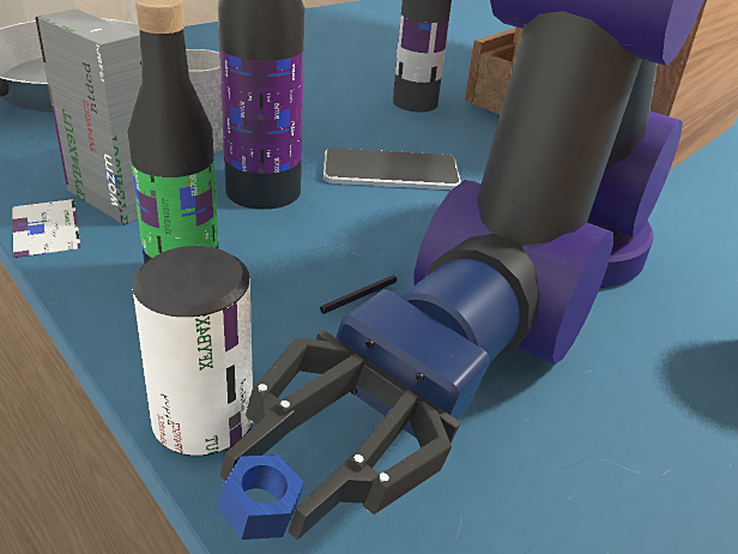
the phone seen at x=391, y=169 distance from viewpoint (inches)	30.8
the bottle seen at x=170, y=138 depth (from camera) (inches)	20.0
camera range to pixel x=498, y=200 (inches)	20.0
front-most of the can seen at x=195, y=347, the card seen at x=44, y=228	can
